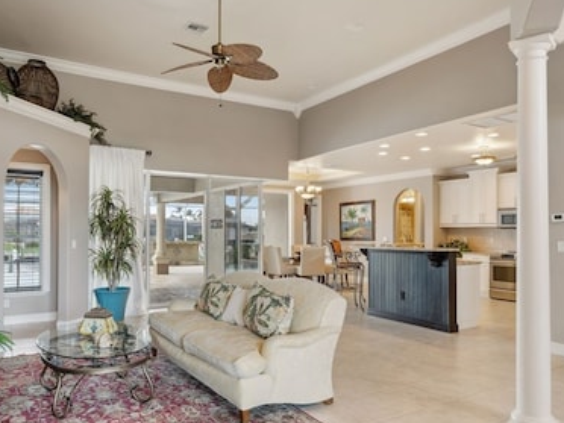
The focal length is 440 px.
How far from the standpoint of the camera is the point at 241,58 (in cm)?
395

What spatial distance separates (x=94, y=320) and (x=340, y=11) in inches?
159

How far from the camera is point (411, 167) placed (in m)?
10.1

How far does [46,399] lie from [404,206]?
954 cm

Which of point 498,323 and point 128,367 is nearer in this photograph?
point 128,367

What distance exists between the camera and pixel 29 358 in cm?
431

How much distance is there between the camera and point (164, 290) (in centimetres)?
845

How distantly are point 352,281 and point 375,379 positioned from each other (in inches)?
300

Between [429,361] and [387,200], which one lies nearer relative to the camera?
[429,361]

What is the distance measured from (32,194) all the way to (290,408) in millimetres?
5144

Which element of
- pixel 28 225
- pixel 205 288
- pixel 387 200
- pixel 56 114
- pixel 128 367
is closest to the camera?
pixel 128 367

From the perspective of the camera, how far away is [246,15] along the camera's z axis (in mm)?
5028

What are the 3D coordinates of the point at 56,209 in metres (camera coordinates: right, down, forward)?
(-3.34, -0.01, 6.30)

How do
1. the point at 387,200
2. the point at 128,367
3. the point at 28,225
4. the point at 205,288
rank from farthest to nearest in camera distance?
the point at 387,200 > the point at 28,225 > the point at 205,288 > the point at 128,367

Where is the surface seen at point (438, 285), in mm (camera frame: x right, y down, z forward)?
(2097, 1018, 5963)

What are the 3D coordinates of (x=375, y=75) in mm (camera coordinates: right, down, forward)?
(1360, -1999, 6743)

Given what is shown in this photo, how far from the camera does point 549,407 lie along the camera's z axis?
9.64 feet

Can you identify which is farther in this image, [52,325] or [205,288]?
[52,325]

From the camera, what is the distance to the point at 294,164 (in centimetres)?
885

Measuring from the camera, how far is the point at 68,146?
18.4 feet

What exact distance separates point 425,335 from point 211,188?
4.24 m

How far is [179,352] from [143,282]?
334cm

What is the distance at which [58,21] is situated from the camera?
5.06 meters
